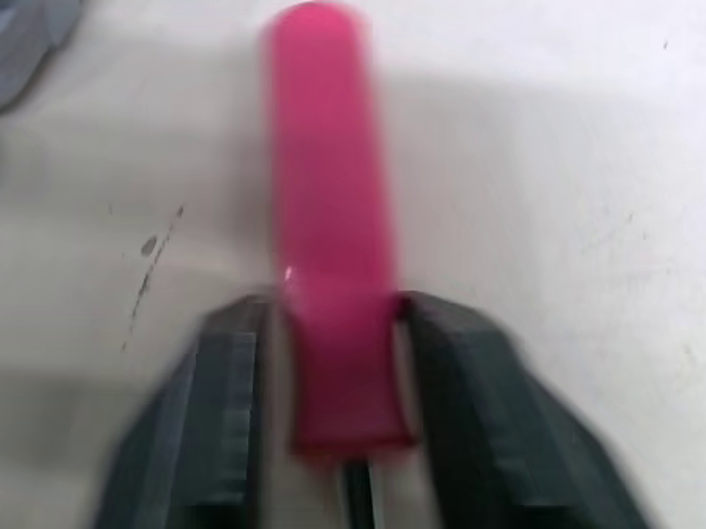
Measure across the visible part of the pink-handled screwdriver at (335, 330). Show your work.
Physical size ≈ 1.6 cm
Opposite edges: (292, 334), (392, 325)
Size in the image = √((392 − 292)² + (334 − 325)²) = 100 px
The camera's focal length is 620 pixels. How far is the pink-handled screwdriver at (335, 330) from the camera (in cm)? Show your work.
Distance = focal length × physical size / size in the image = 620 × 1.6 / 100 = 9.9 cm
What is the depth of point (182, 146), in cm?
12.7
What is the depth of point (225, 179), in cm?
12.3
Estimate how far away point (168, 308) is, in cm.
11.0
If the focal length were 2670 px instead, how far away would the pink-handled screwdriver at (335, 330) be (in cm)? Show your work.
Distance = focal length × physical size / size in the image = 2670 × 1.6 / 100 = 42.7 cm
